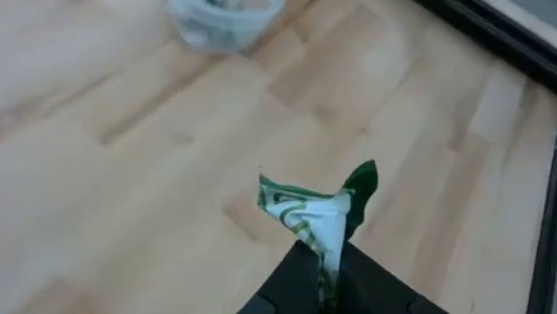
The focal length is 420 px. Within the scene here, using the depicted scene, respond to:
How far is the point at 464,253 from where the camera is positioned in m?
0.343

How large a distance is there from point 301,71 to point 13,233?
0.906 feet

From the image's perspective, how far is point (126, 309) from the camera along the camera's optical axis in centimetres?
24.3

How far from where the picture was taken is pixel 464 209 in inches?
14.68

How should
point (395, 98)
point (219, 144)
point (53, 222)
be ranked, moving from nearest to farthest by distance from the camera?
point (53, 222) → point (219, 144) → point (395, 98)

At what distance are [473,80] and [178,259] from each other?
1.335ft

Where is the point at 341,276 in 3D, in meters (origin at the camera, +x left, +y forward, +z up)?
(-0.013, 0.085, -0.025)

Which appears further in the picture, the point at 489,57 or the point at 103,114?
the point at 489,57

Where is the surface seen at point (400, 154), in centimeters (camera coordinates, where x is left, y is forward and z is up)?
(-11.4, 38.7, 0.2)

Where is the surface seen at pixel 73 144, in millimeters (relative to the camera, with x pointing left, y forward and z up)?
(145, 297, 9)

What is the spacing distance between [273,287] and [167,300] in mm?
201

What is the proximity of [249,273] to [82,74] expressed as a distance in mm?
205

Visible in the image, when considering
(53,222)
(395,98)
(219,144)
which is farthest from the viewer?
(395,98)

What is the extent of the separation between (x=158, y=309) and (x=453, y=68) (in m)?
0.427

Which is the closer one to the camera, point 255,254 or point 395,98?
point 255,254

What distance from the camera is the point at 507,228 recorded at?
377 mm

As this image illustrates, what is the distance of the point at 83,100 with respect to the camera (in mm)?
321

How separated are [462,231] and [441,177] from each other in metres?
0.056

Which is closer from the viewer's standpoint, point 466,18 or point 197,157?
point 197,157

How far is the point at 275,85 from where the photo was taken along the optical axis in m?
0.388

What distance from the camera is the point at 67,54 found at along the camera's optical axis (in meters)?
0.342

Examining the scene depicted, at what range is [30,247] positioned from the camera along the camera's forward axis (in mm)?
248

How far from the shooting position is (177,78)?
36.5 centimetres
